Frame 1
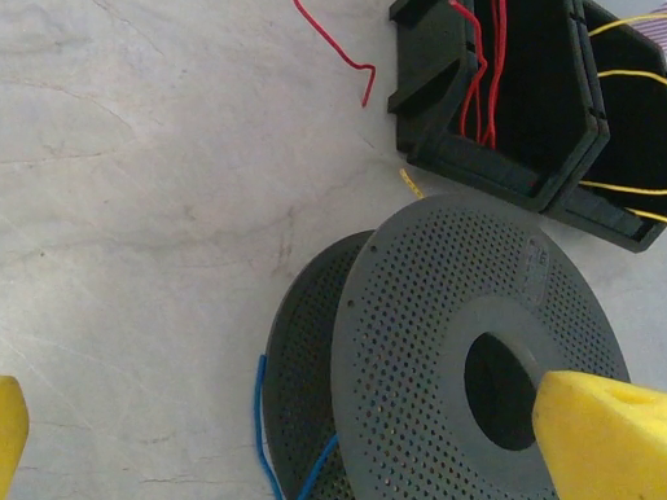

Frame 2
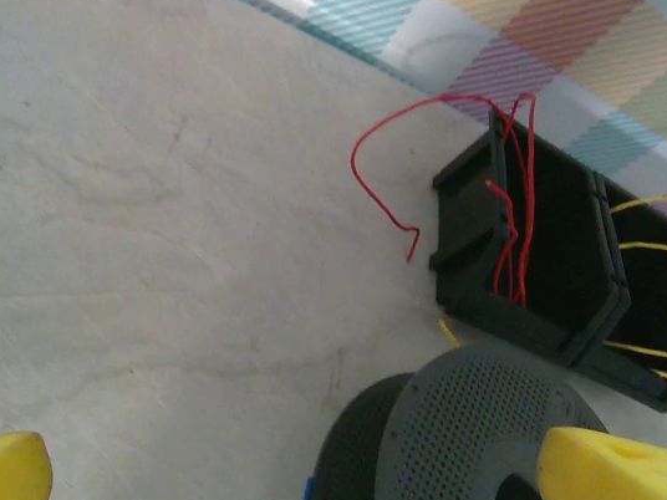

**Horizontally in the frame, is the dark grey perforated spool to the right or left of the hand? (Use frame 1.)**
right

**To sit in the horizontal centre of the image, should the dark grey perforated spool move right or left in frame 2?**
left

